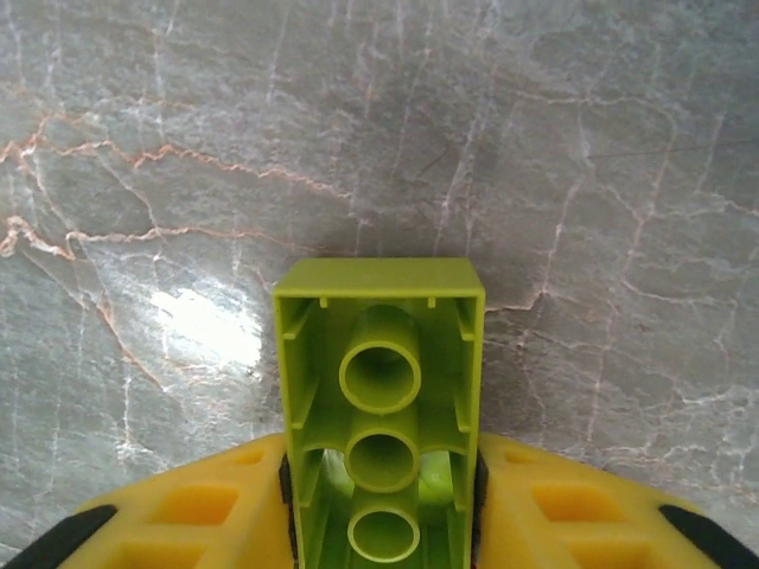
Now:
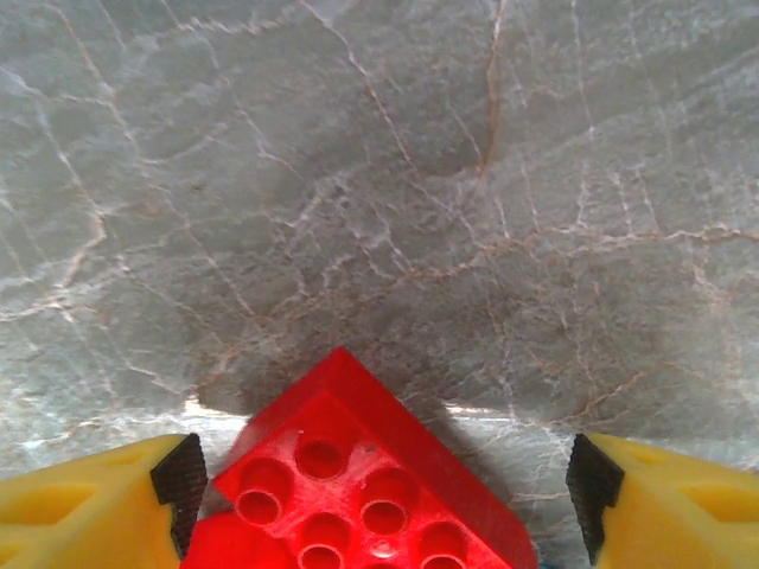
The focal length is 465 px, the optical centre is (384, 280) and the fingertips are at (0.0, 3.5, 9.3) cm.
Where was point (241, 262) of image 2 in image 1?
[619, 401]
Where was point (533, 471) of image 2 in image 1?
out of view
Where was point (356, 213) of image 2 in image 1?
[739, 424]
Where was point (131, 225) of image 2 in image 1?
[559, 316]
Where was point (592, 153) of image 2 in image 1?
out of view
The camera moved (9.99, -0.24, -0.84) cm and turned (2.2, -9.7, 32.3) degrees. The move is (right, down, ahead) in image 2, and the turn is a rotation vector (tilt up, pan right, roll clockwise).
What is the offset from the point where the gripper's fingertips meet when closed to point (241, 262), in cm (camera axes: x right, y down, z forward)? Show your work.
Same point in image 1: (619, 401)
Lens distortion: small
With the camera's turn undone = (619, 401) rotated by (-2.2, 9.7, -32.3) degrees = (765, 248)
Parallax in x = 765 − 241 = 524 px
Pixels from centre = 765 − 384 = 381 px
Depth = (focal length × move right − pixels from centre × move ahead) / parallax = (465 × 9.99 − 381 × (-0.84)) / 524 = (4645.35 − (-320.04)) / 524 = 4965.39 / 524 = 9.5 cm
Right of the camera = (x − centre x) × depth / focal length = (241 − 384) × 9.5 / 465 = -2.9 cm
Down from the camera = (y − centre y) × depth / focal length = (262 − 280) × 9.5 / 465 = -0.4 cm
Offset = (right, down, depth) − fingertips = (-2.9, -0.4, 9.5) − (0.0, 3.5, 9.3) = (-2.9, -3.9, 0.2) cm
Would the fingertips close on that exact spot? no
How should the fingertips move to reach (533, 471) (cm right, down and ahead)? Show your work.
Same point in image 1: out of view, so can't triangulate
Depth by eye ≈ 10.5 cm
Right of the camera = (x − centre x) × depth / focal length = (533 − 384) × 10.5 / 465 = 3.4 cm
Down from the camera = (y − centre y) × depth / focal length = (471 − 280) × 10.5 / 465 = 4.3 cm
Offset = (right, down, depth) − fingertips = (3.4, 4.3, 10.5) − (0.0, 3.5, 9.3) = (3.4, 0.8, 1.2) cm
Would the fingertips close on that exact spot? maybe
